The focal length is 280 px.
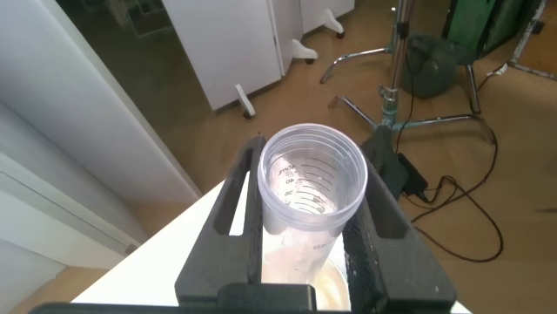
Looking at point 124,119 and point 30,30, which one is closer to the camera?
point 30,30

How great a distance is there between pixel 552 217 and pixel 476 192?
0.218 meters

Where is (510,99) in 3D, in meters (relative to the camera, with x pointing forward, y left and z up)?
(1.194, -1.001, 0.257)

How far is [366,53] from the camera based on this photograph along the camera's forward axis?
135.7 cm

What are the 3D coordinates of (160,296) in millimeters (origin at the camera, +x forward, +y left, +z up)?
(256, 106, -124)

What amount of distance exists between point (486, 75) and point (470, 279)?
96.3 cm

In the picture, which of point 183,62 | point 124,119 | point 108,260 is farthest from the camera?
point 183,62

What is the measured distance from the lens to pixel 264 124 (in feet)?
4.425

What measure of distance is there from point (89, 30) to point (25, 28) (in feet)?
6.538

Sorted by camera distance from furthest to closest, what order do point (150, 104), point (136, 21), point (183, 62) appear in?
point (136, 21)
point (183, 62)
point (150, 104)

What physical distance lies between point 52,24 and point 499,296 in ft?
4.310

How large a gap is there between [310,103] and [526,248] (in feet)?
3.173

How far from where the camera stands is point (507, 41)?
1417mm

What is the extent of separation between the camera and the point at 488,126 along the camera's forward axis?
105.8 cm

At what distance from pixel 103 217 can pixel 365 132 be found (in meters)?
1.023

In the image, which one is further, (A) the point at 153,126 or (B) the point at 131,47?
(B) the point at 131,47

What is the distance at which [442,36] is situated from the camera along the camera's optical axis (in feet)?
4.698

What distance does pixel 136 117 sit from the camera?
79.8 cm

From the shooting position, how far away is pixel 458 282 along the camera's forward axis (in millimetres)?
840

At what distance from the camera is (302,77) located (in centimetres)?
149.2

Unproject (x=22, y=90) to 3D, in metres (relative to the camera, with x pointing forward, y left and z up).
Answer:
(0.693, 0.629, 0.173)

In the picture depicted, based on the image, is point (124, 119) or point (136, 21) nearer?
point (124, 119)

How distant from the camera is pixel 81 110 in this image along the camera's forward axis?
0.759 m
